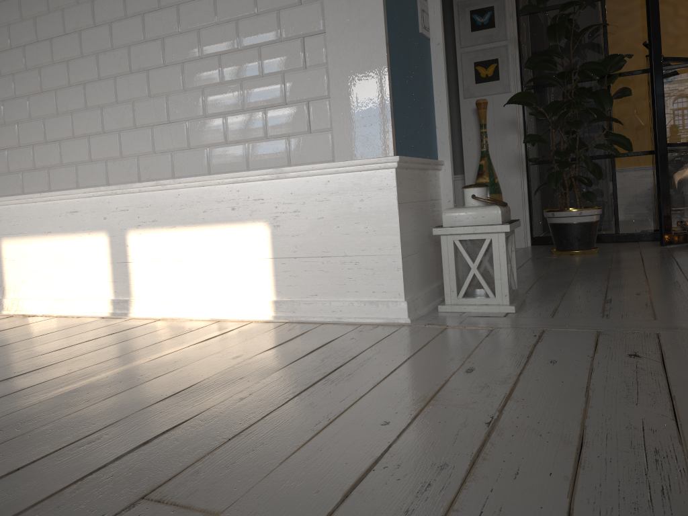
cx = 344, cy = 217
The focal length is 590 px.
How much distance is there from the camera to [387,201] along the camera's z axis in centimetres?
214

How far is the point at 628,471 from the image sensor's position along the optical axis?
0.92 metres

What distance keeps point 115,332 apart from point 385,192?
3.92 feet

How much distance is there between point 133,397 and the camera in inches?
58.4

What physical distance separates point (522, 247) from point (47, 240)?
324 cm

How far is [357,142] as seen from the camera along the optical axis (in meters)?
2.15

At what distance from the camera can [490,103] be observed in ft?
14.9

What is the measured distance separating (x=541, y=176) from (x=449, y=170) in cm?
223

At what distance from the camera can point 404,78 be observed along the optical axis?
89.3 inches

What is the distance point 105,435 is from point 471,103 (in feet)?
12.9

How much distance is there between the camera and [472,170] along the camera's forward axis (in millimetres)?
4640

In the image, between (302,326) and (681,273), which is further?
(681,273)

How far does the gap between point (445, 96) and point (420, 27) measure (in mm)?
316

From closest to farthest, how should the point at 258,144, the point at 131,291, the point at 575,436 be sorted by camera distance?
the point at 575,436 < the point at 258,144 < the point at 131,291

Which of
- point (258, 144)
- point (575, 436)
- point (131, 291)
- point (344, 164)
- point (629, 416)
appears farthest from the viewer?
point (131, 291)

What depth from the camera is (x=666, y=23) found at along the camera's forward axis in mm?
3852

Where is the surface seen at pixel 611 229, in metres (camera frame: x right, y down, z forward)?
(1.97, 0.09, 4.38)

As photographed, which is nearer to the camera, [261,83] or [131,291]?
[261,83]

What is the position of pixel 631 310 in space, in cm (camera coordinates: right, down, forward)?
(100, 32, 206)

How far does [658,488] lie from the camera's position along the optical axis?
870 mm

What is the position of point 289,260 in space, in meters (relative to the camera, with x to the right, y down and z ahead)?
(-0.21, 0.17, 2.33)

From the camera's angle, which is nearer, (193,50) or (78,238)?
(193,50)

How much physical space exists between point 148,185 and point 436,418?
182cm
